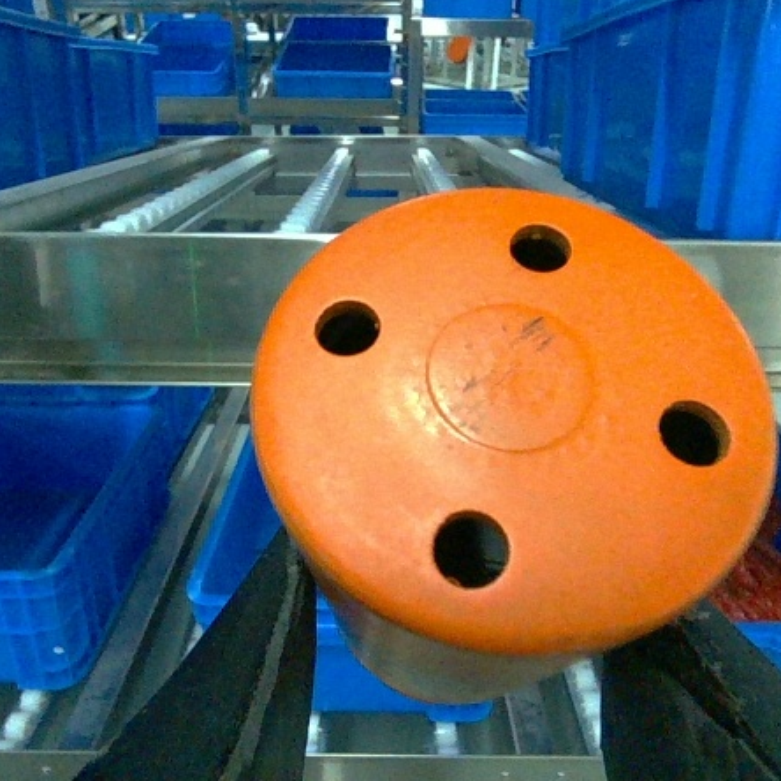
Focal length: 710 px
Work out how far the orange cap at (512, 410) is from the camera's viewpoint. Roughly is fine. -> Around 64 mm
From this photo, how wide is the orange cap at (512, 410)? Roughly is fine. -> Around 48 mm
